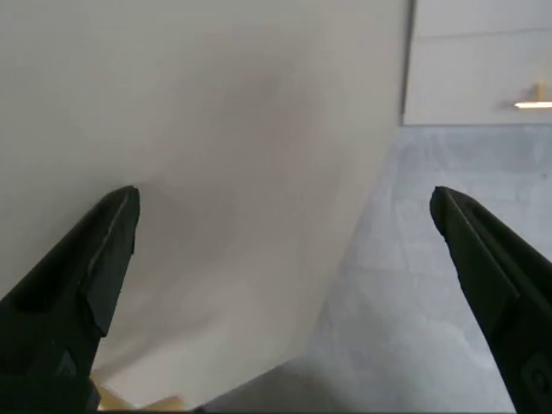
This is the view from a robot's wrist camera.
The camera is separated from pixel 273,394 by 0.691 m.
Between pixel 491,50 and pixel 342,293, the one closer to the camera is pixel 491,50.
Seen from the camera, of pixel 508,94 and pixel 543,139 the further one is pixel 543,139.
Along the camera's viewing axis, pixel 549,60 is 0.402 m out.
